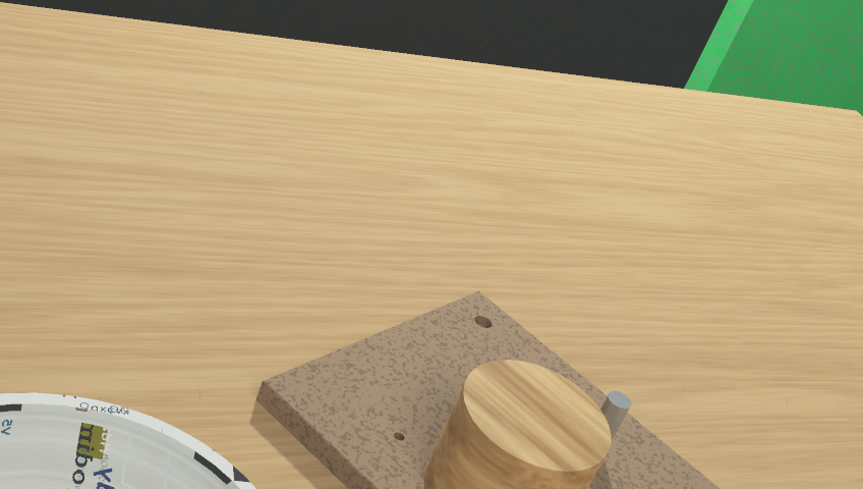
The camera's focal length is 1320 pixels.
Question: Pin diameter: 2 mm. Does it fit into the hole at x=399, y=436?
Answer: yes

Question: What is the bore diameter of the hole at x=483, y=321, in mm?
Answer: 8

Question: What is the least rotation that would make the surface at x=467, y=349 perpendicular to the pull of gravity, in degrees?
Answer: 0

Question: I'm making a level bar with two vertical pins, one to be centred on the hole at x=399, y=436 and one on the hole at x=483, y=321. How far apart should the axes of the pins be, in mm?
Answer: 93

